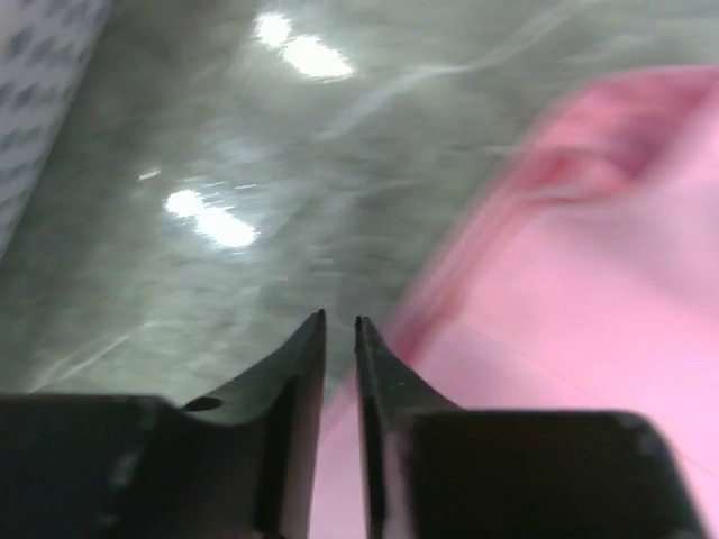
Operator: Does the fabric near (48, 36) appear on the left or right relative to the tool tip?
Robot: Left
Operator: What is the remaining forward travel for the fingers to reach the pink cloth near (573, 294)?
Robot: Roughly 23 millimetres
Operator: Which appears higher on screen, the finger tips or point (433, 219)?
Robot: Point (433, 219)
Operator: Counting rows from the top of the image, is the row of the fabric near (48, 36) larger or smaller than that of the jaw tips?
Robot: Smaller
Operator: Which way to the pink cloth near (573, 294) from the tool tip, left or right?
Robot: Right
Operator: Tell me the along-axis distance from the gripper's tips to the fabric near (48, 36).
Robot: Roughly 36 millimetres
